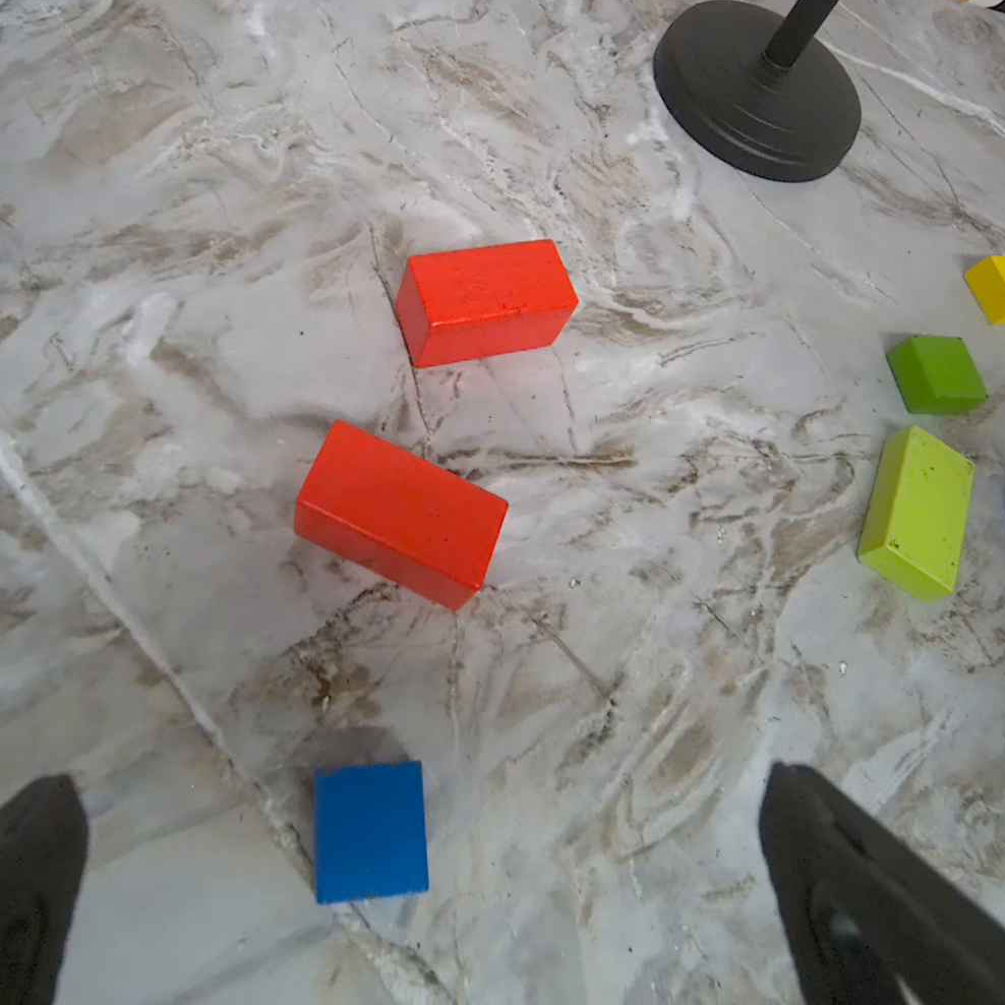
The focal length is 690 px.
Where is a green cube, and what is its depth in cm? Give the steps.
Position in the image: (938, 379)
Edges: (900, 389), (972, 361)
Size in the image = √((972 − 900)² + (389 − 361)²) = 77 px
Actual size ≈ 3.4 cm
Depth = focal length × actual size / size in the image = 690 × 3.4 / 77 = 30.5 cm
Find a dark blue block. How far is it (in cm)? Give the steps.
Position in the image: (368, 804)
Edges: (316, 836), (424, 830)
Size in the image = √((424 − 316)² + (836 − 830)²) = 108 px
Actual size ≈ 2.9 cm
Depth = focal length × actual size / size in the image = 690 × 2.9 / 108 = 18.5 cm
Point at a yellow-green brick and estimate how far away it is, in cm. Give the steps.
Position in the image: (918, 515)
Edges: (902, 588), (938, 440)
Size in the image = √((938 − 902)² + (588 − 440)²) = 152 px
Actual size ≈ 6.3 cm
Depth = focal length × actual size / size in the image = 690 × 6.3 / 152 = 28.6 cm
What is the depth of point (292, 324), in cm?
26.2
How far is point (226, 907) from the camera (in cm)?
18.5
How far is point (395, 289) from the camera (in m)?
0.279
